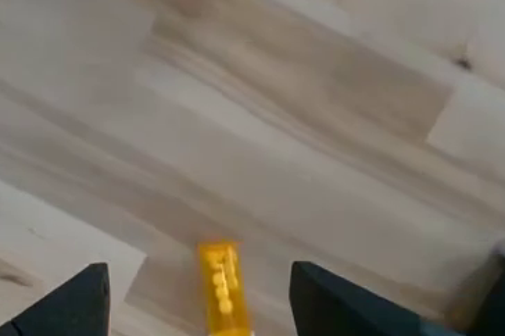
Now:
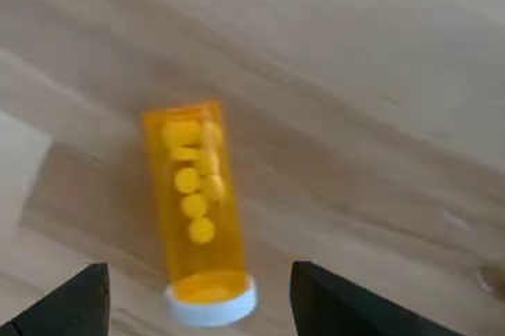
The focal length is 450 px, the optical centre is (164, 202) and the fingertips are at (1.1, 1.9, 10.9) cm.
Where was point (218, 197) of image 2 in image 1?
[234, 288]
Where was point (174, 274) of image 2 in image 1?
[210, 330]
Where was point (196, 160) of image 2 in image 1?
[222, 268]
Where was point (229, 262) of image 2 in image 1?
[241, 323]
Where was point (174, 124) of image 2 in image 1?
[212, 250]
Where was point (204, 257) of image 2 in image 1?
[227, 320]
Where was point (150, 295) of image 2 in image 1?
out of view
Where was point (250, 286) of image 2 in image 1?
[252, 335]
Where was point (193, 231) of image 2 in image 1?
[221, 306]
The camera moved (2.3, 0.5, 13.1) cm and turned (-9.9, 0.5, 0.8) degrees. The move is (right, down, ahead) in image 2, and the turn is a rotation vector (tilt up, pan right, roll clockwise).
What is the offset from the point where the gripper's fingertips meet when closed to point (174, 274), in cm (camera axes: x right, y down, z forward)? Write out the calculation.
In image 1: (210, 330)
Lens distortion: small
Corrected for the turn = (210, 330) rotated by (9.9, -0.5, -0.8) degrees = (206, 248)
Disparity in x = 206 - 174 = 32 px
Pixels from centre = 206 - 164 = 42 px
Depth = (focal length * move right - pixels from centre * move ahead) / disparity = (450 * 2.3 - 42 * 13.1) / 32 = (1035 - 550.2) / 32 = 484.8 / 32 = 15.2 cm
Right of the camera = (x - centre x) * depth / focal length = (174 - 164) * 15.2 / 450 = 0.3 cm
Down from the camera = (y - centre y) * depth / focal length = (274 - 202) * 15.2 / 450 = 2.4 cm
From the fingertips = (right, down, depth) - fingertips = (0.3, 2.4, 15.2) - (1.1, 1.9, 10.9) = (-0.8, 0.5, 4.3) cm
Between the fingers? no
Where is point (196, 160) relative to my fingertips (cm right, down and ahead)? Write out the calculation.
In image 1: (222, 268)
Lens distortion: small
Corrected for the turn = (222, 268) rotated by (9.9, -0.5, -0.8) degrees = (218, 189)
Disparity in y = 189 - 160 = 29 px
Pixels from centre = 189 - 202 = -13 px
Depth = (focal length * move down - pixels from centre * move ahead) / disparity = (450 * 0.5 - (-13) * 13.1) / 29 = (225 - (-170.3)) / 29 = 395.3 / 29 = 13.6 cm
Right of the camera = (x - centre x) * depth / focal length = (196 - 164) * 13.6 / 450 = 1.0 cm
Down from the camera = (y - centre y) * depth / focal length = (160 - 202) * 13.6 / 450 = -1.3 cm
From the fingertips = (right, down, depth) - fingertips = (1.0, -1.3, 13.6) - (1.1, 1.9, 10.9) = (-0.1, -3.2, 2.7) cm
Between the fingers? no
